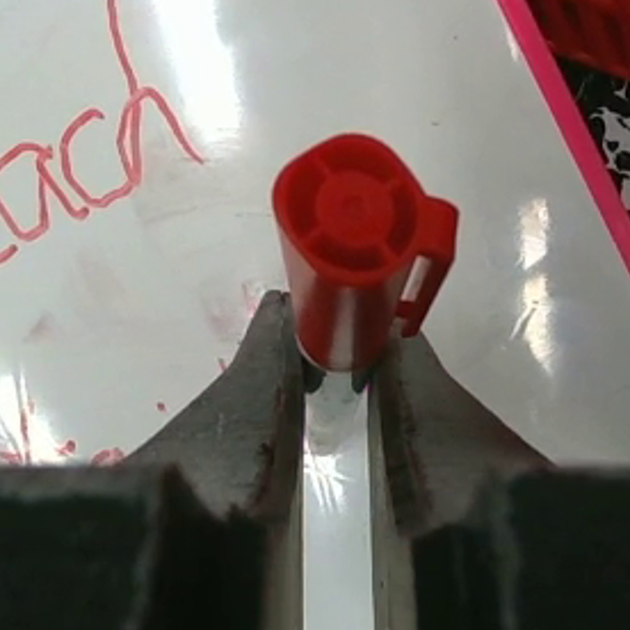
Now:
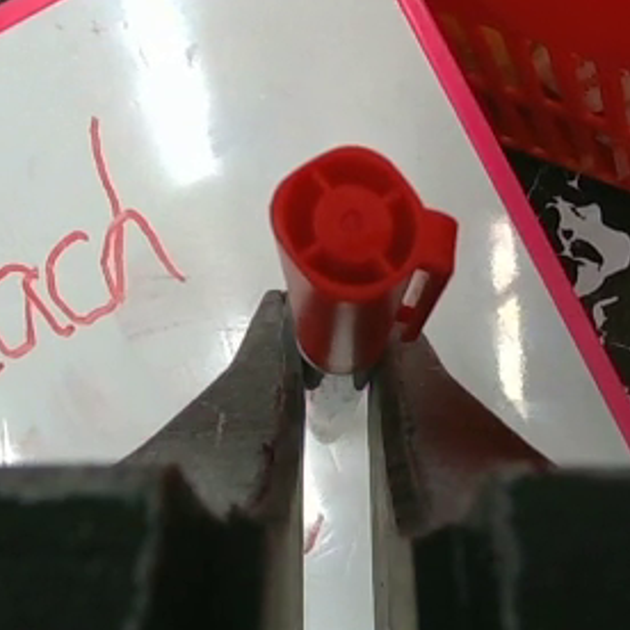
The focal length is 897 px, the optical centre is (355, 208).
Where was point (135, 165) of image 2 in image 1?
[153, 40]
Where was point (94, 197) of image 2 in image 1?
[111, 73]
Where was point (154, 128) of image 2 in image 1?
[173, 1]
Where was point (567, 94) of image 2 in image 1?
out of view
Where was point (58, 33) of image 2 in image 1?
out of view
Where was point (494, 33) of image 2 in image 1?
out of view
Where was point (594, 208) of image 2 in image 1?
out of view
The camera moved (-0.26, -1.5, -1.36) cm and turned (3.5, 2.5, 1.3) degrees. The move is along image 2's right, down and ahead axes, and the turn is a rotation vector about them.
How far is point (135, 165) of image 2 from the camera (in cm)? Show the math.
In image 1: (153, 40)
Lens distortion: small
Corrected for the turn = (153, 40) rotated by (-3.5, -2.5, -1.3) degrees = (110, 100)
Parallax in y = 100 - 165 = -65 px
Pixels from centre = 100 - 208 = -108 px
Depth = (focal length * move down - pixels from centre * move ahead) / parallax = (897 * (-1.5) - (-108) * (-1.36)) / (-65) = (-1345.5 - 146.88) / (-65) = -1492.38 / (-65) = 23.0 cm
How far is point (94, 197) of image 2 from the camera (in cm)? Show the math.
In image 1: (111, 73)
Lens distortion: small
Corrected for the turn = (111, 73) rotated by (-3.5, -2.5, -1.3) degrees = (68, 133)
Parallax in y = 133 - 197 = -64 px
Pixels from centre = 133 - 208 = -75 px
Depth = (focal length * move down - pixels from centre * move ahead) / parallax = (897 * (-1.5) - (-75) * (-1.36)) / (-64) = (-1345.5 - 102) / (-64) = -1447.5 / (-64) = 22.6 cm
